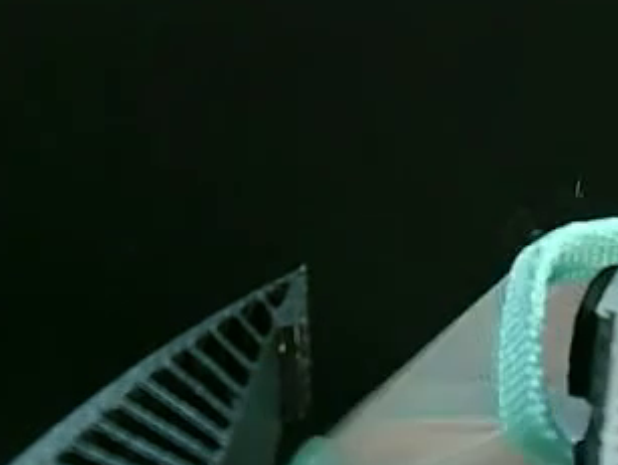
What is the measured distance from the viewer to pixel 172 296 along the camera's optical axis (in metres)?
0.341

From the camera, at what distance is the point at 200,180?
1.166 ft

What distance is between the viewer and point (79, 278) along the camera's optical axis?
350mm

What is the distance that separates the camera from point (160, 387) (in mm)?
113

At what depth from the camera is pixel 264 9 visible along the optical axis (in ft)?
1.235

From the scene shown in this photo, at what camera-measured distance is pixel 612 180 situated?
330 millimetres

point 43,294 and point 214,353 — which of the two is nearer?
point 214,353

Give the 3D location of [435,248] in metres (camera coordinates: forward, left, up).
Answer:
(0.332, -0.046, -0.006)

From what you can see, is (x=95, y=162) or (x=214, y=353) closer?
(x=214, y=353)

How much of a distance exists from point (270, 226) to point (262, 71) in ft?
0.219

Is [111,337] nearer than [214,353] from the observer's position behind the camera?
No

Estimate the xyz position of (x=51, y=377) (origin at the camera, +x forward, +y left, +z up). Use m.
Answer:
(0.339, 0.091, -0.051)

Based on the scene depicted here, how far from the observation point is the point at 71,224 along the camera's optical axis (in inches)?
14.09

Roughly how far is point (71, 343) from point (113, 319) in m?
0.017

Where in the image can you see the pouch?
(435, 457)

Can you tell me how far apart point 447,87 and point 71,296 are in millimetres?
163

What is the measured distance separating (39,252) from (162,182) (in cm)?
5.2

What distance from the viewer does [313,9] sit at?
0.373 metres
